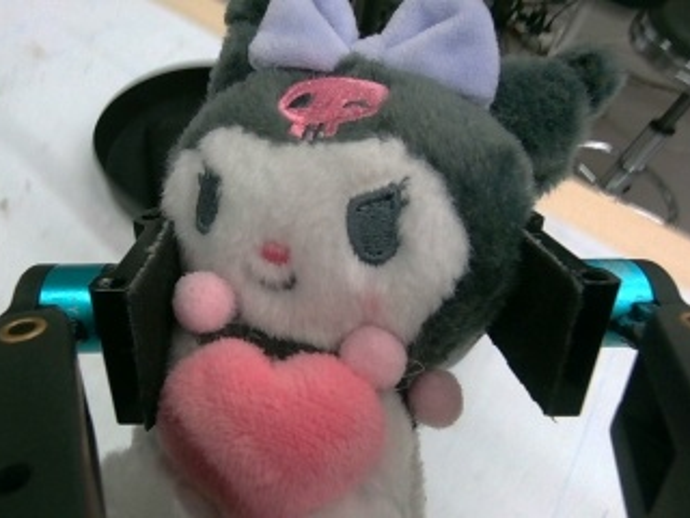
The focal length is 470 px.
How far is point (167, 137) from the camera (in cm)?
33.5
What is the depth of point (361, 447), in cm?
7.4
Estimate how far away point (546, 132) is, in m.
0.098
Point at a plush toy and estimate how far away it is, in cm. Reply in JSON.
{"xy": [376, 147], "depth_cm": 8.4}
